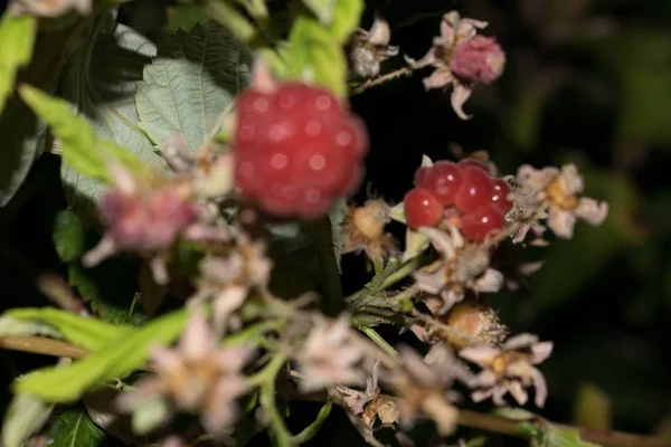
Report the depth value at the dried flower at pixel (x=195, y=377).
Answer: About 138 millimetres.
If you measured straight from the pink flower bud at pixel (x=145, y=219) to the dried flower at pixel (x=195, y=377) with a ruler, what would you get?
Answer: About 18 millimetres.
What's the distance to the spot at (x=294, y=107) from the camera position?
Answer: About 138 millimetres.
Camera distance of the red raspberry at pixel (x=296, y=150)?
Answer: About 139 millimetres.
